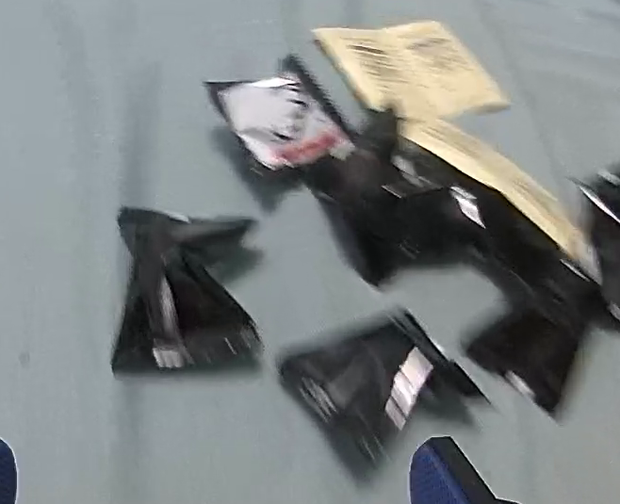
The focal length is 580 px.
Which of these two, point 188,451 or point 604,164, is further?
point 604,164

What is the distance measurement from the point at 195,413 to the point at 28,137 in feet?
0.52

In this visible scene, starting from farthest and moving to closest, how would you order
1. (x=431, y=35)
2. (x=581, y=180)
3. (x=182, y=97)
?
1. (x=431, y=35)
2. (x=581, y=180)
3. (x=182, y=97)

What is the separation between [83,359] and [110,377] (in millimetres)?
13

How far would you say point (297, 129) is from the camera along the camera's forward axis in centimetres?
25.8

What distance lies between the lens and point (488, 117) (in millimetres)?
322

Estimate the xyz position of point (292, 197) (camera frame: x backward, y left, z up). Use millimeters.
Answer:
(-264, 8, 25)

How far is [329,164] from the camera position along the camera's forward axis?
0.26 meters

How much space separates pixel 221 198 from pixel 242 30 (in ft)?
0.42

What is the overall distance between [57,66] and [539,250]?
25.9cm

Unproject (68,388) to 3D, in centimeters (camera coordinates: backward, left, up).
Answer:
(-19.8, 8.9, -5.1)

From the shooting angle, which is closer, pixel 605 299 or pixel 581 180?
pixel 605 299

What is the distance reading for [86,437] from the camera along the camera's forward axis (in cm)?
19.0

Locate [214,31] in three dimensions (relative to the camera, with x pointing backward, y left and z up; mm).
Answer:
(-320, 52, 129)

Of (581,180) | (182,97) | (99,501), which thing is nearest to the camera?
(99,501)

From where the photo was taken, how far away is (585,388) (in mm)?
243

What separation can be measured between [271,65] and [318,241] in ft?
0.38

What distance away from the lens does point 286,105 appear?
10.11 inches

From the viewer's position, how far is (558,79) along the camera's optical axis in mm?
360

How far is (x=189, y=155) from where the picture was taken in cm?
26.6

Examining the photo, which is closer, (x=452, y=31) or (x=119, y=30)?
(x=119, y=30)

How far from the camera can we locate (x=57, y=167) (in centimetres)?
25.0

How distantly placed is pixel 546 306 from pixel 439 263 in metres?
0.05
